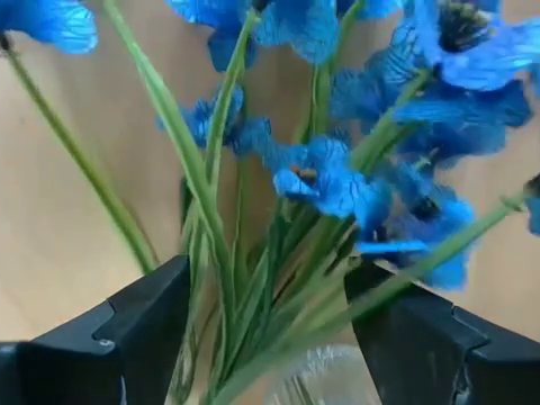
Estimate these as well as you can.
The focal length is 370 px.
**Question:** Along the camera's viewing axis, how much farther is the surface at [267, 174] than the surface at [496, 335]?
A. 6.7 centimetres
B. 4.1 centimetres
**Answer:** A

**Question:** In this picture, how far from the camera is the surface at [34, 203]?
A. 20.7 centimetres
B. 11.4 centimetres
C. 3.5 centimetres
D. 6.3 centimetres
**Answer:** B

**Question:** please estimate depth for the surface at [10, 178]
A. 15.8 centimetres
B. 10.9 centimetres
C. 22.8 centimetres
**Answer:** B

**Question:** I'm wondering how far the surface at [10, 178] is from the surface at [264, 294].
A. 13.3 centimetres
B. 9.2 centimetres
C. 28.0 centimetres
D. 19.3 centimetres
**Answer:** B

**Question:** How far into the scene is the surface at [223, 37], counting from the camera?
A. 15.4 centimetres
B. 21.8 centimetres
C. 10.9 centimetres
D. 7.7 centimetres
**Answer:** C

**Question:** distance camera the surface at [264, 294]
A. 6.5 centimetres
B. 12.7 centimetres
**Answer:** B

